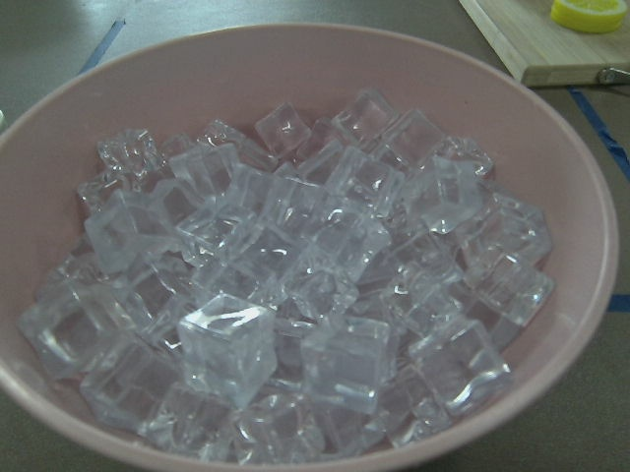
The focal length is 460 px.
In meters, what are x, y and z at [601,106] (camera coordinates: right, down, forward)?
(0.218, -0.101, 0.348)

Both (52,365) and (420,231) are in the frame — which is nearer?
(52,365)

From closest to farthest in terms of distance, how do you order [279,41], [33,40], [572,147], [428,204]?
1. [572,147]
2. [428,204]
3. [279,41]
4. [33,40]

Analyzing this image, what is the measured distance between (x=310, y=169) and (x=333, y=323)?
0.274 feet

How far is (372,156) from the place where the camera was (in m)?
0.21

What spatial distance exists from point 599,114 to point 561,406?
246 mm

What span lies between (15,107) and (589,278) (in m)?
0.39

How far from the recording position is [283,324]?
0.15 meters

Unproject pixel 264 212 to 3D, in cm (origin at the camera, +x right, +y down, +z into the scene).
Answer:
(-2.1, -1.1, 18.9)

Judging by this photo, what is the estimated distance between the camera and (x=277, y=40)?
222 millimetres

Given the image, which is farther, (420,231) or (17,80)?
(17,80)

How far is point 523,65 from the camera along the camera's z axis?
362mm

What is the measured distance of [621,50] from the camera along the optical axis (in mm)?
373

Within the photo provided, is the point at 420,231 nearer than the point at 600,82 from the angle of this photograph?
Yes

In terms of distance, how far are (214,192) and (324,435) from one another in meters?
0.11

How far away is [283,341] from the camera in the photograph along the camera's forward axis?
0.15 meters

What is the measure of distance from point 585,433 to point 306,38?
0.21 metres

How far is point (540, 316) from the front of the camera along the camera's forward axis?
0.15 meters

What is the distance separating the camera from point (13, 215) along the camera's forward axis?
0.16 metres

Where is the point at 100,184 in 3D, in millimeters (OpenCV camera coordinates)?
(-89, -23, 190)

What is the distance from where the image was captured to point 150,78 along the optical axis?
0.692 ft

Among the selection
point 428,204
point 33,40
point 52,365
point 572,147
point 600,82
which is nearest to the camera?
point 52,365

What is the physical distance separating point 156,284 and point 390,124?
0.13 meters
